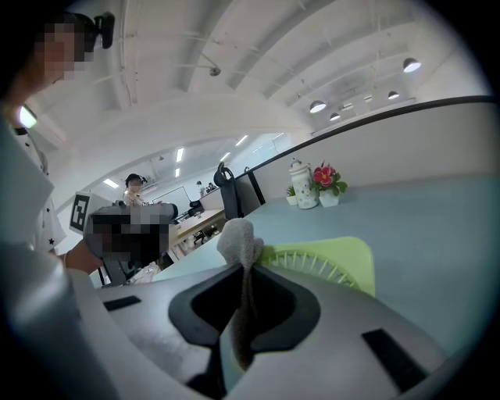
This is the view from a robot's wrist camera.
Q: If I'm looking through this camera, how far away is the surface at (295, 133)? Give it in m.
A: 4.391 meters
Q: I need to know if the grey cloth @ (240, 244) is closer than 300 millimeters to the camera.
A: yes
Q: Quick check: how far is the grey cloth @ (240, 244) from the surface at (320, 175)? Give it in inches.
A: 13.3 inches
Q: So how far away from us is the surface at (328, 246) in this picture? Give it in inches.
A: 3.3 inches
